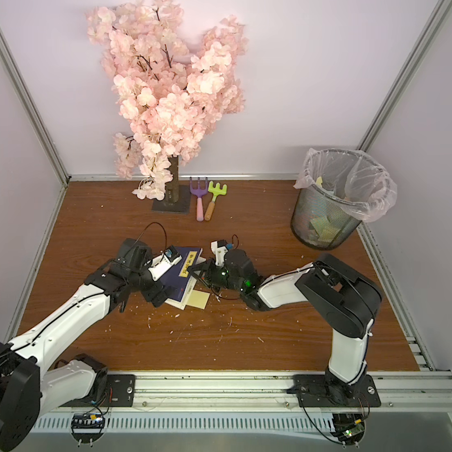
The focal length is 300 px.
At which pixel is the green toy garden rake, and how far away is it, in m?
(215, 191), 1.189 m
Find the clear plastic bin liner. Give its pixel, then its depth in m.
(355, 181), 0.949 m
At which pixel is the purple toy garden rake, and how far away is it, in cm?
(199, 192), 118.7 cm
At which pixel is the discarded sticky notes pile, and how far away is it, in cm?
(327, 232), 91.7 cm
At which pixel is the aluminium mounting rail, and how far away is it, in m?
(161, 404), 0.740 m
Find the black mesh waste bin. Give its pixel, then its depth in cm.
(319, 220), 94.1 cm
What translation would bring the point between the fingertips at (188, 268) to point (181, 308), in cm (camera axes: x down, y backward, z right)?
11.3, 2.7, -2.0
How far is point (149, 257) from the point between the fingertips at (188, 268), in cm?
16.9
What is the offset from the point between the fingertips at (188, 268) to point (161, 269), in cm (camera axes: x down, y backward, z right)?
-3.3, 16.0, -6.9
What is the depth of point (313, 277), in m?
0.53
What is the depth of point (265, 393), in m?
0.76
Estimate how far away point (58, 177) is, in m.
1.24
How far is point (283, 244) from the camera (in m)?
1.04
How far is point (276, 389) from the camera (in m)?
0.77
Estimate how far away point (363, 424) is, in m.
0.71
